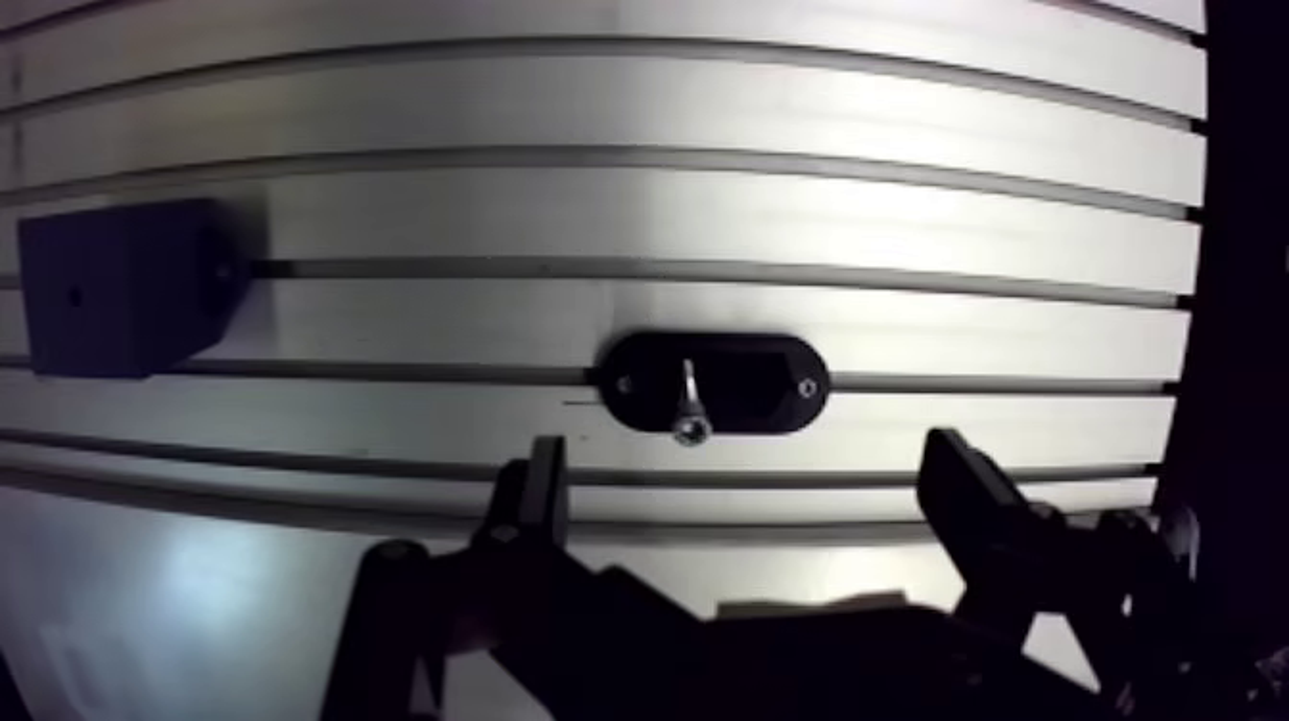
Operator: distance the slotted table at (768, 213) and the small black oval holder at (758, 382)
Robot: approx. 7.5 cm
Operator: Determine whether the small black oval holder at (758, 382) is narrower than 7.8 cm. Return a boolean.
Robot: true
Operator: Compute the real length of the small black oval holder at (758, 382).
Robot: approx. 10.7 cm
Operator: What is the distance between the camera and the slotted table at (768, 213)?
Robot: approx. 31.7 cm
